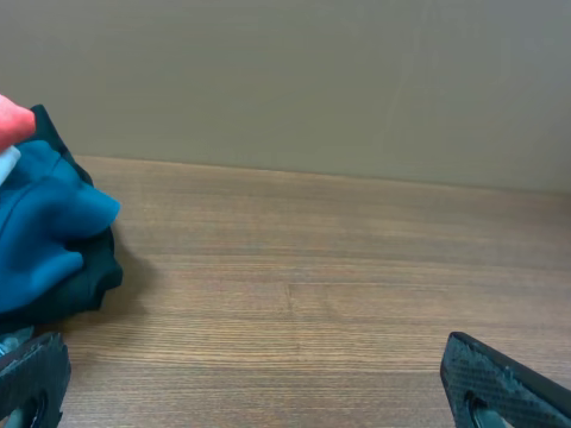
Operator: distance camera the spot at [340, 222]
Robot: It's about 20.1 in away.
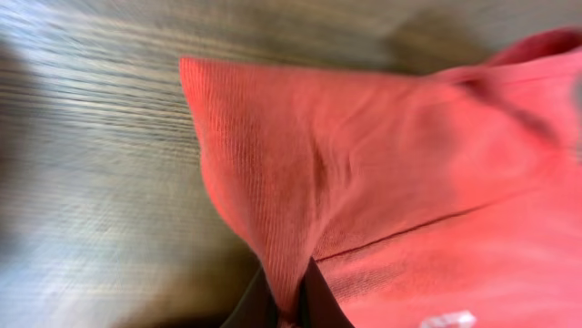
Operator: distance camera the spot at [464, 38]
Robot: It's about 5.4 in away.
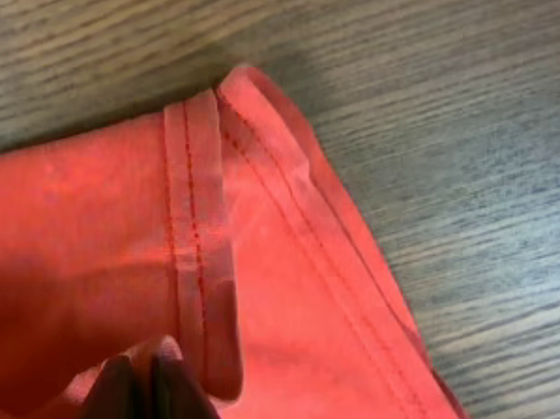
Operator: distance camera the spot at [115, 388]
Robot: It's about 3.1 in away.
